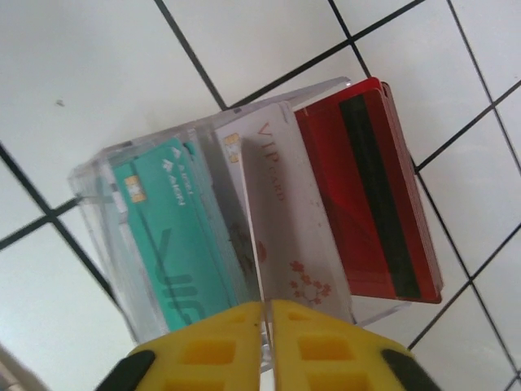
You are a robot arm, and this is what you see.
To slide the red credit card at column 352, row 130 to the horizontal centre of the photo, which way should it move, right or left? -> Left
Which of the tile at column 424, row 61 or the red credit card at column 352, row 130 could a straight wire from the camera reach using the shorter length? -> The red credit card
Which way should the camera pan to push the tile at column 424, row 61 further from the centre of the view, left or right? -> Left
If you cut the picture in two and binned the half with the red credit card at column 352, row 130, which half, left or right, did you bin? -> Right
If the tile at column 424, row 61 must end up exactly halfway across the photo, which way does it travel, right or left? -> Left
